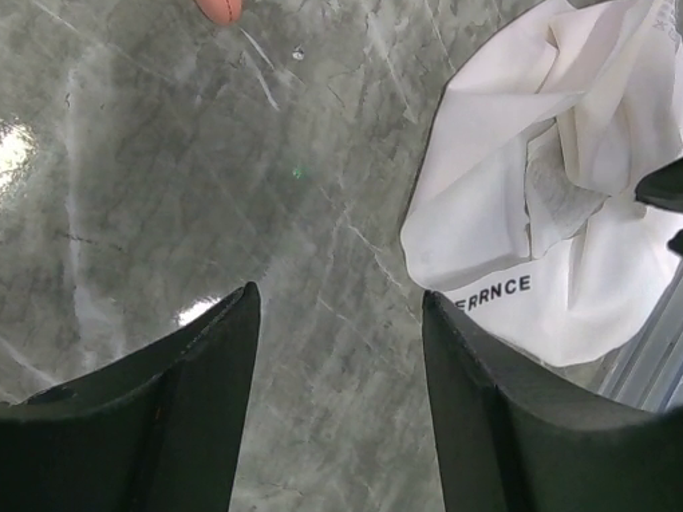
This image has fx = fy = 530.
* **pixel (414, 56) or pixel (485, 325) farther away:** Pixel (485, 325).
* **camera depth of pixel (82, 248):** 18.5 centimeters.
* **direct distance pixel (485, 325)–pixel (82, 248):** 18.4 centimeters.
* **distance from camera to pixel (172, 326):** 20.3 centimeters.
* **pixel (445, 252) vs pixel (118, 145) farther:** Pixel (445, 252).
